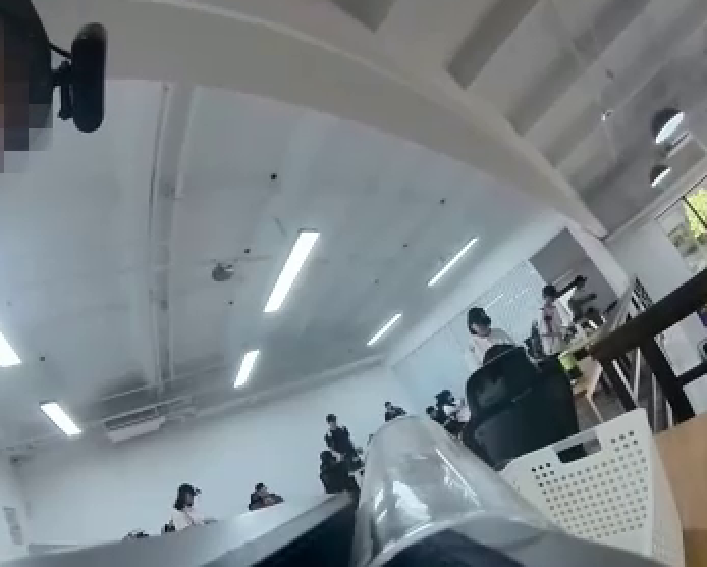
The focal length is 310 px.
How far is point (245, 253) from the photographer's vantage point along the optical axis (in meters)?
3.664

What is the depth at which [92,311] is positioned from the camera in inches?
107.37

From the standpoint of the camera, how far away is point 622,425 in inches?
13.56

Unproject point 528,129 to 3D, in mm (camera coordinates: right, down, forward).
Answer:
(2346, -2190, 3793)

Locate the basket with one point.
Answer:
(602, 478)

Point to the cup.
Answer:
(416, 490)

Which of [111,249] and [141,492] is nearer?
[111,249]

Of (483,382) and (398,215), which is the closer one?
(483,382)

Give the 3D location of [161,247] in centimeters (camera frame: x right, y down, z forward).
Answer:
(-181.4, -39.0, 271.9)

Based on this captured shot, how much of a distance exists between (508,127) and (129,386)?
21.409 feet

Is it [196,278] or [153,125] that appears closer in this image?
[153,125]

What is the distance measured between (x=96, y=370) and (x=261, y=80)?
4.352 meters

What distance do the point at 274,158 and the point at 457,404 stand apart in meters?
4.913

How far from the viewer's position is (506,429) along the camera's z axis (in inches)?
39.07

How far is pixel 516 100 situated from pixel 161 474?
773.5 centimetres

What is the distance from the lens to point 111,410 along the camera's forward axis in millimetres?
3891

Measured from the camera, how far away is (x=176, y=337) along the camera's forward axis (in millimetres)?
4056

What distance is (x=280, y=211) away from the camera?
3.442 m

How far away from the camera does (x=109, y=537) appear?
3.089 metres
